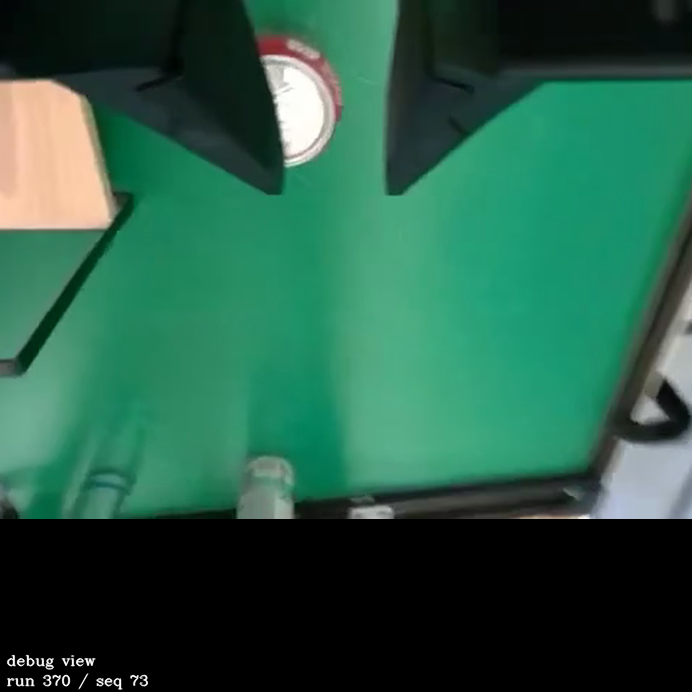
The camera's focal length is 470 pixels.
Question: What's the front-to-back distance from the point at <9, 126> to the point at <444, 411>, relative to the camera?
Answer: 24.1 cm

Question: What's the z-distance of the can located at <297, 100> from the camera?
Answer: 23.3 cm

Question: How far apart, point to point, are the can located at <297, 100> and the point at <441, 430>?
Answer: 45.2 cm

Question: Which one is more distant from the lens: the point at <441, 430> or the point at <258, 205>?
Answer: the point at <441, 430>

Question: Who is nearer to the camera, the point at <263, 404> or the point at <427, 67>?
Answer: the point at <427, 67>

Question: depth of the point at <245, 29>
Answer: 8.4 cm

